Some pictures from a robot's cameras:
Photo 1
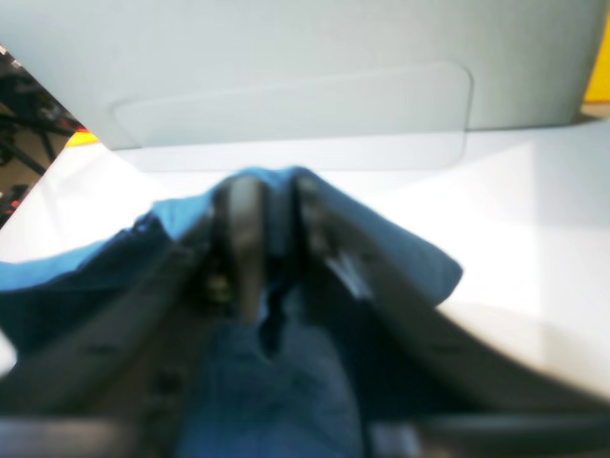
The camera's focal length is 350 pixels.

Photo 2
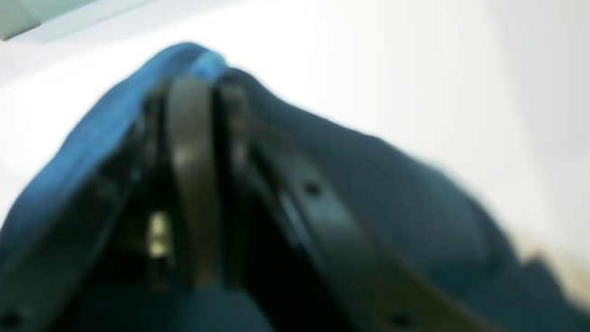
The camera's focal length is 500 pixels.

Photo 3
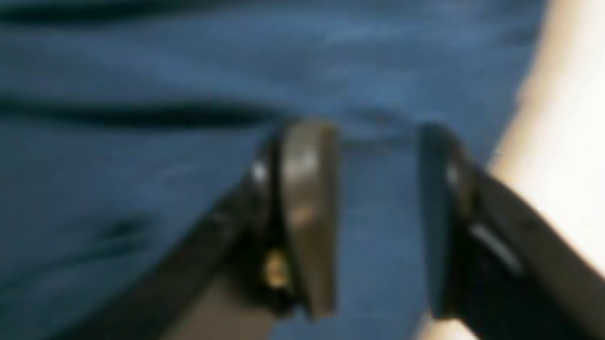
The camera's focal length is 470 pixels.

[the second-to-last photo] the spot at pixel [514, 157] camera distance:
0.351 m
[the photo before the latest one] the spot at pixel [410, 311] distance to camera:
0.064 m
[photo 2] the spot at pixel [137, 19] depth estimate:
0.651 m
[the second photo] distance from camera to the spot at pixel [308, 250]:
0.073 m
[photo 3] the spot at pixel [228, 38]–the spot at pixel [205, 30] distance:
0.015 m
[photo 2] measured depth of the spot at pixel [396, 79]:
0.424 m
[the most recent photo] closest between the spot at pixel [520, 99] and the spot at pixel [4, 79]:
The spot at pixel [520, 99]
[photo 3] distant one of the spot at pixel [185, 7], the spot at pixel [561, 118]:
The spot at pixel [185, 7]
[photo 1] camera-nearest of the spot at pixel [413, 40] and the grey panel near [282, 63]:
The spot at pixel [413, 40]
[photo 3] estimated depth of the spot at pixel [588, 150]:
0.171 m
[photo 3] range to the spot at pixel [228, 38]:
0.241 m
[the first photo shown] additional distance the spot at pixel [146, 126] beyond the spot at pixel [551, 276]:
0.254 m
